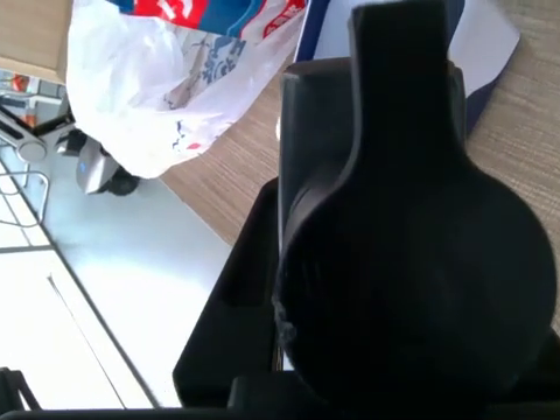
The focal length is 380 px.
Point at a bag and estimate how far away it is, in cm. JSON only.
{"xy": [167, 81], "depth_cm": 29.6}
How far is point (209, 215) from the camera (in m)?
0.344
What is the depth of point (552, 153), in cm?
18.2
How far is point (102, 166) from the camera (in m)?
1.601
